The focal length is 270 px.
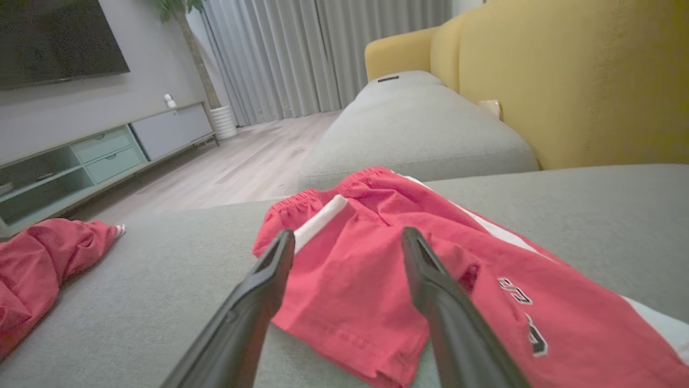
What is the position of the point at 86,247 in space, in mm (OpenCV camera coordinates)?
(-354, 44, 351)

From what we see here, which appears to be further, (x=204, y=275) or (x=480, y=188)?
(x=480, y=188)

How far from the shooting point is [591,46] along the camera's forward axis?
40.7 cm

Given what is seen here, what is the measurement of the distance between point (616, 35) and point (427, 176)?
0.362 meters

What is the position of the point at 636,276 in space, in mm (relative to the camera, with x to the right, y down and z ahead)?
(213, 44, 183)

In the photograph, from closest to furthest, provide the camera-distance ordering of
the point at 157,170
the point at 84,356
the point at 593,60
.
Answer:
the point at 84,356 → the point at 593,60 → the point at 157,170

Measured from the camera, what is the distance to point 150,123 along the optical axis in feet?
7.223

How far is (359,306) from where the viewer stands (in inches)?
6.85

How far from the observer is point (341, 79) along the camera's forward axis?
11.587 ft

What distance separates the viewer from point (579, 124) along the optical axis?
0.463 metres

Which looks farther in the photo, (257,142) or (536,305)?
(257,142)

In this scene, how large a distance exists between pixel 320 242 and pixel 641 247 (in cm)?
26.3

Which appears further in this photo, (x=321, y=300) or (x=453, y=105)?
(x=453, y=105)

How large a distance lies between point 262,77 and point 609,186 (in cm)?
413.5

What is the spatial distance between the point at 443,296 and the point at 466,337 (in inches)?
0.51

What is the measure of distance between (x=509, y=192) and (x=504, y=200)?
0.024m

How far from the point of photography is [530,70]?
60.2 centimetres

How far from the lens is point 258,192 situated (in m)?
1.532

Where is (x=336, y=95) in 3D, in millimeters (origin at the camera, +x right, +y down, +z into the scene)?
(-114, -1655, 3650)

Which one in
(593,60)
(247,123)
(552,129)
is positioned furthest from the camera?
(247,123)

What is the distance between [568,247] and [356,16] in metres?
3.804

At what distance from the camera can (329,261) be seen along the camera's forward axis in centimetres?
19.0

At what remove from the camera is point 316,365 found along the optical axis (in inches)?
6.86
